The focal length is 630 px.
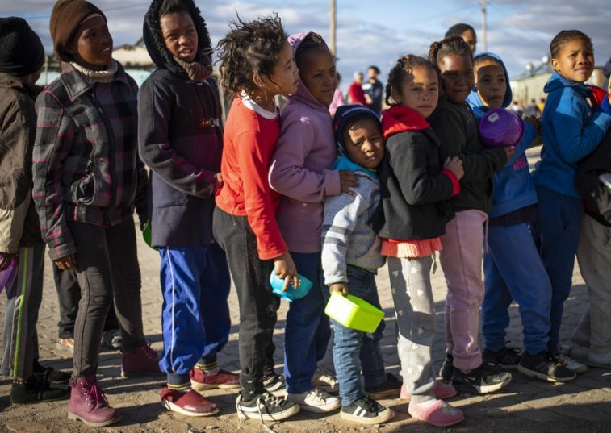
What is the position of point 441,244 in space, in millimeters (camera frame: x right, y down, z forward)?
(798, 165, 3713)

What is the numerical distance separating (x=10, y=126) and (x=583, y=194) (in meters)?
3.60

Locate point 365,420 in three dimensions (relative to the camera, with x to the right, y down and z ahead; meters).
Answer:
(0.33, 1.12, 3.48)

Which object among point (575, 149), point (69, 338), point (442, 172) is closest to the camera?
point (442, 172)

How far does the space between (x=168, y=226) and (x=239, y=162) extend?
68 cm

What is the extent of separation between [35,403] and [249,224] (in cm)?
189

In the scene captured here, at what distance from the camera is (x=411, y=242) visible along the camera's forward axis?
3375 mm

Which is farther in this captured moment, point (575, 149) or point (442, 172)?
point (575, 149)

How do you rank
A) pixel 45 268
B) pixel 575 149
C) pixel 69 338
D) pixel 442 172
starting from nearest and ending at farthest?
pixel 442 172 → pixel 575 149 → pixel 69 338 → pixel 45 268

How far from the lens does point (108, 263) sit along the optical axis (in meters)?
3.78

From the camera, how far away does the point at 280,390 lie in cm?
403

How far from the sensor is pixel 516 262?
12.9 ft

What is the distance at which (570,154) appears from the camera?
3.96m

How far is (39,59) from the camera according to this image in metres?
4.16

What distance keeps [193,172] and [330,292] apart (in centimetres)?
104

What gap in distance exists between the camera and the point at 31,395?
4.01 m

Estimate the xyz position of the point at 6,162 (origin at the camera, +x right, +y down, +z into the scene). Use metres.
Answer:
(-1.85, -0.33, 3.91)

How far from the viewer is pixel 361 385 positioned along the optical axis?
142 inches

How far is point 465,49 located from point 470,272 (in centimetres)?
132

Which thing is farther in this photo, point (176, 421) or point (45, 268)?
point (45, 268)

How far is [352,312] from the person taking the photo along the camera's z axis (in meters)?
3.08

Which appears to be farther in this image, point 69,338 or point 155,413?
point 69,338

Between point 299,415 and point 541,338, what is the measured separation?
1.61 metres
